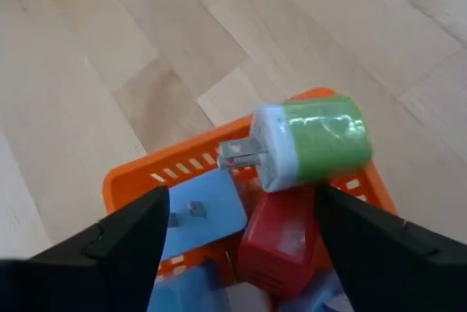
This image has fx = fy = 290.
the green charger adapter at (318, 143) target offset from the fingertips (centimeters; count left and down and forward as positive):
[-2.2, -2.5, -0.7]
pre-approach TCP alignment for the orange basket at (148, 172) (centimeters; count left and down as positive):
[+4.2, +0.0]
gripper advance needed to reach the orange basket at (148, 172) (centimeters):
2.3
